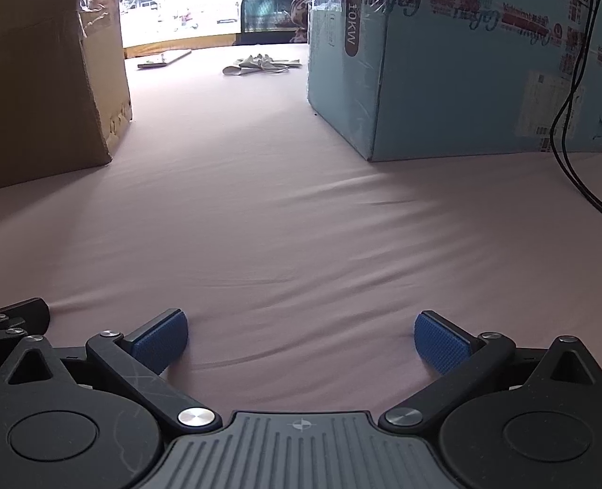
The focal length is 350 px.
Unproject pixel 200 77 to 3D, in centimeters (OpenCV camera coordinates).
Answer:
(-16.9, -27.8, 52.9)

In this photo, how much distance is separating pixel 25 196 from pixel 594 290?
44.7cm

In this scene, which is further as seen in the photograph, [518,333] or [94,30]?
[94,30]

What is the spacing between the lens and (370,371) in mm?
139

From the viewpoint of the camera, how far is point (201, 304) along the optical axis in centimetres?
16.6

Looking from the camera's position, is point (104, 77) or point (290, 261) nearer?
point (290, 261)

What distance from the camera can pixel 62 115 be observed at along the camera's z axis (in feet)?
0.77

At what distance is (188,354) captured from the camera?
0.14 metres

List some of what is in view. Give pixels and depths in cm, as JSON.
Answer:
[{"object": "light blue carton", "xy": [475, 42], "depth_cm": 23.5}, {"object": "flat slab", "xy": [163, 58], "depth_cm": 65.6}]

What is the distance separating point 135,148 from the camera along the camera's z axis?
308 millimetres

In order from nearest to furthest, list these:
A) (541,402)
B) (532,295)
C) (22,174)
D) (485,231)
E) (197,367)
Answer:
(541,402)
(197,367)
(532,295)
(485,231)
(22,174)

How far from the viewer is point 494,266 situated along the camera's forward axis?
0.19m

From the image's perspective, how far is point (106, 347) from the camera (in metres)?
0.08

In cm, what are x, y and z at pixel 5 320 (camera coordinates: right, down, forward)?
(-10.8, 2.9, 9.4)

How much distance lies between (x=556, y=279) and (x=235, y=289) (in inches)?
7.57

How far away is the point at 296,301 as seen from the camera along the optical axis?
0.17 m

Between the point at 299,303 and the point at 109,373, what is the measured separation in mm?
107

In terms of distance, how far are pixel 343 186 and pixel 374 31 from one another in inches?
4.76
